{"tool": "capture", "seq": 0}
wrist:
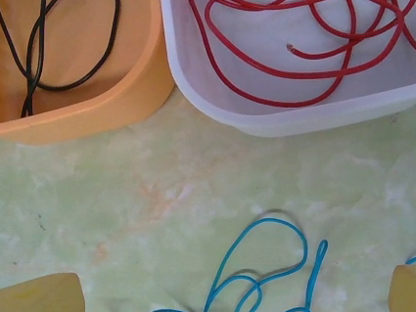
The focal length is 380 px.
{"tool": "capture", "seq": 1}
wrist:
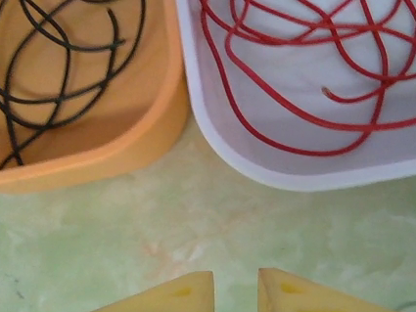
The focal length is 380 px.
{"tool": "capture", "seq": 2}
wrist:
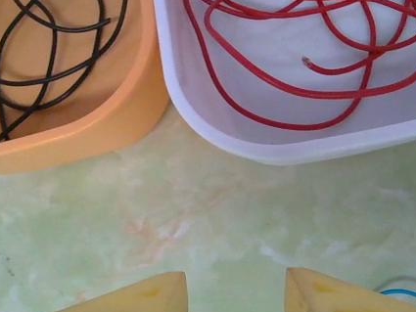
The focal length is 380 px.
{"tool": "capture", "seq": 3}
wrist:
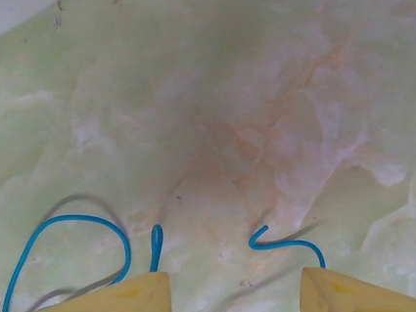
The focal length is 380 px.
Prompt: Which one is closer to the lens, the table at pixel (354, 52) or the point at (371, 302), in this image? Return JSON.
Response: {"result": "point at (371, 302)"}

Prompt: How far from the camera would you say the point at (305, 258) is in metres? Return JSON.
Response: {"result_m": 0.148}

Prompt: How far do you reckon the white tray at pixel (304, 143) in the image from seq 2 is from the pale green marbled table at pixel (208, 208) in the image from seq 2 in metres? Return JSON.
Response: {"result_m": 0.085}

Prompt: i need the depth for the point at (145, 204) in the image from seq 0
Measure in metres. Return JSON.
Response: {"result_m": 0.256}

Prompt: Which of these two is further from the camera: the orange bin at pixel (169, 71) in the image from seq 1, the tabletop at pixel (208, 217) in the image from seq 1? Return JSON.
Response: {"result": "tabletop"}

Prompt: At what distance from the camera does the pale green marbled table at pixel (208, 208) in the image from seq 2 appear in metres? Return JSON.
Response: {"result_m": 0.213}

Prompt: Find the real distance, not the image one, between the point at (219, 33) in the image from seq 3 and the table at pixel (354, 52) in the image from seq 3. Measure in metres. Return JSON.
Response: {"result_m": 0.054}

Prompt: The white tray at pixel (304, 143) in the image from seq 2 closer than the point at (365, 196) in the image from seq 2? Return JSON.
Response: {"result": true}

